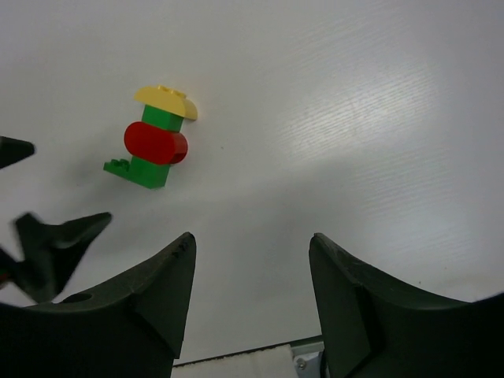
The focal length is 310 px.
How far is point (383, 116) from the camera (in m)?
0.301
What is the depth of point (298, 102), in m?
0.316
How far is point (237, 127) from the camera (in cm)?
33.3
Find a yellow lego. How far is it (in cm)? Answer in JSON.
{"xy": [166, 100], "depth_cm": 31.2}
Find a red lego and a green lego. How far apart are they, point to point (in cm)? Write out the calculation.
Red lego: pixel (155, 143), depth ≈ 31.9 cm
Green lego: pixel (138, 171), depth ≈ 33.0 cm
Gap across the image ≈ 3.5 cm
Depth gap = 33.0 − 31.9 = 1.1 cm
Total distance = √(gap across the image² + depth gap²) = √(3.5² + 1.1²) = 3.7 cm
